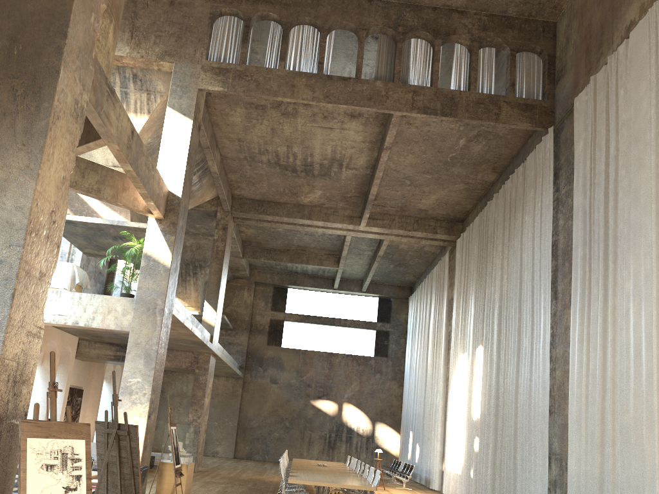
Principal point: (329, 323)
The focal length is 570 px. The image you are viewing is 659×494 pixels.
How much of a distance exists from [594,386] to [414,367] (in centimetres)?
1586

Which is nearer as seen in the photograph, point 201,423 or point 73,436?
point 73,436

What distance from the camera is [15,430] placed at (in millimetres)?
4773

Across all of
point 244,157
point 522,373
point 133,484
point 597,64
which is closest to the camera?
point 133,484

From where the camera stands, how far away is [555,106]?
41.8 feet

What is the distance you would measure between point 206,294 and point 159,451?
1124 centimetres

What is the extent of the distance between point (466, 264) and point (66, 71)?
14.8 meters

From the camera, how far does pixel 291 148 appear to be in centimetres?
1590

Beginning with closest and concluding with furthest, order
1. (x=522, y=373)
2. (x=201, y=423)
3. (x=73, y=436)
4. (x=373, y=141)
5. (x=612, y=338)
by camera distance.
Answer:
(x=73, y=436) < (x=612, y=338) < (x=522, y=373) < (x=373, y=141) < (x=201, y=423)

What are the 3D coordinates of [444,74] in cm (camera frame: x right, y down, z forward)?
(381, -826, 1874)

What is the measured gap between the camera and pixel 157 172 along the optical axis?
36.0 feet

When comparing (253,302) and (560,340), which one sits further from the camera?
(253,302)

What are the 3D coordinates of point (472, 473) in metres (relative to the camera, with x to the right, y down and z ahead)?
(3.93, 4.12, 15.50)

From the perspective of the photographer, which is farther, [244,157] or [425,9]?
[244,157]

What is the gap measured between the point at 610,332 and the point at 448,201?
1018 centimetres

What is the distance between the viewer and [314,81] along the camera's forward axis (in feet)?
41.4

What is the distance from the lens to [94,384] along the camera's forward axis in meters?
20.3

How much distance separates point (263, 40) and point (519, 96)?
8893mm

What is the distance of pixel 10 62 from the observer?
491cm

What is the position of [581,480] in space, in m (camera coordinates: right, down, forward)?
(4.20, 2.61, 9.43)

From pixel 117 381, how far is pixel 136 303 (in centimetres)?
1204

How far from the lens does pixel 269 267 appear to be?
1103 inches

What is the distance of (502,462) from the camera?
43.3 feet
